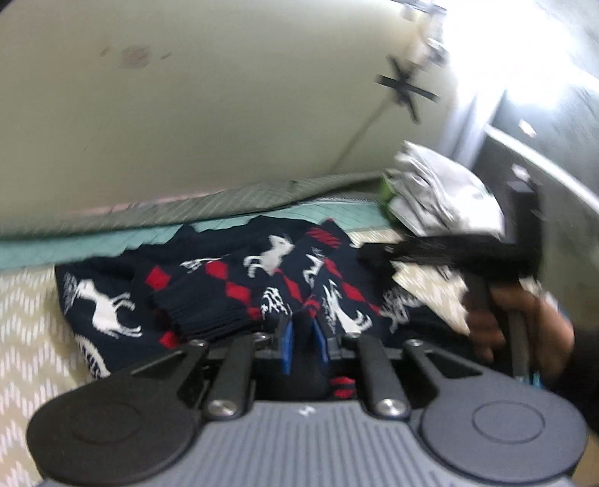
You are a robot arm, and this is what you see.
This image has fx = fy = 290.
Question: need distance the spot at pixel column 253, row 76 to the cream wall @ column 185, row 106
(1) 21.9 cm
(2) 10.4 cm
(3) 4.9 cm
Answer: (2)

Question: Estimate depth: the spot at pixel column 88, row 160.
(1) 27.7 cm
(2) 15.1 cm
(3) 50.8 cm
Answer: (1)

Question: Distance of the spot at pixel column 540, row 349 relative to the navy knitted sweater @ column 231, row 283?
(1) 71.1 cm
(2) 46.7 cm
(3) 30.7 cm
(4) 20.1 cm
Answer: (3)

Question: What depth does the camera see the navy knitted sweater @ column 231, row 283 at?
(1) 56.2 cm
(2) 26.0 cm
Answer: (2)

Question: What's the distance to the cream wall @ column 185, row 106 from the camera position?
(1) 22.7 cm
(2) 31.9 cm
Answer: (2)

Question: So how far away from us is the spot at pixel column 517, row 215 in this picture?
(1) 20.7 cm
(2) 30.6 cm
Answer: (1)

